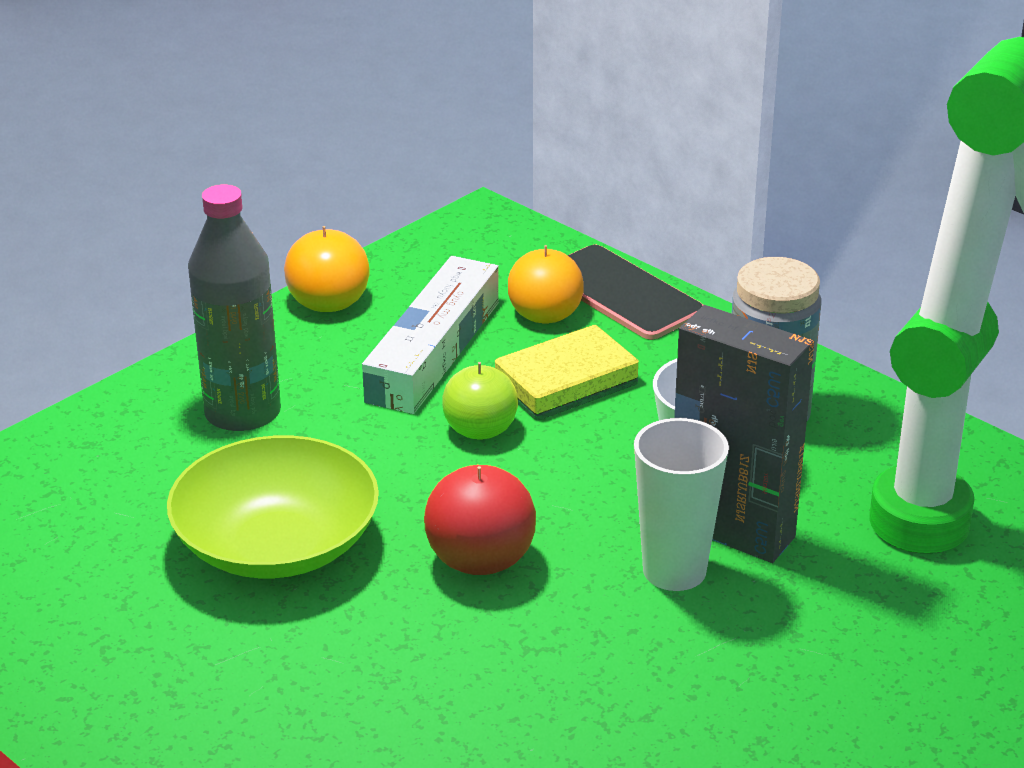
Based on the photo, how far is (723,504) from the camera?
1503 millimetres

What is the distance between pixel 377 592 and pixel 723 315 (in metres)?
0.32

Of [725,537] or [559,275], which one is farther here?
[559,275]

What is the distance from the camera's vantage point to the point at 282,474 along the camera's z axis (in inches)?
61.79

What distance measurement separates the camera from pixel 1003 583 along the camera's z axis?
1.49 meters

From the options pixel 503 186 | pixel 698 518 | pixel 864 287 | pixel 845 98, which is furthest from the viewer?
pixel 845 98

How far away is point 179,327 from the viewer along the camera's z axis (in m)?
3.46

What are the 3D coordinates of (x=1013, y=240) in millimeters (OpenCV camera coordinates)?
(912, -261, 3682)

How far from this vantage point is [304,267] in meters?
1.75

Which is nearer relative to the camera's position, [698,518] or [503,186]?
[698,518]

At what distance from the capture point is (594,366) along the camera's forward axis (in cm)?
167.7

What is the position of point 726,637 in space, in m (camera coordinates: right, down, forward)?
(0.152, 0.180, 1.438)

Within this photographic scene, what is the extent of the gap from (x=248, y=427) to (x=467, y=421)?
0.603 ft

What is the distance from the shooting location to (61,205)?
3.80 metres

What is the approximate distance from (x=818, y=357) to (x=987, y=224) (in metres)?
0.39

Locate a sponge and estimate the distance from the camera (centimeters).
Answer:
[568, 371], 167.1 centimeters

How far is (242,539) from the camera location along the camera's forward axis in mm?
1525

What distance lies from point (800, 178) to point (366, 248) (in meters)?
2.12

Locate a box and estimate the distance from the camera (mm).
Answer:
[430, 335], 1689 mm
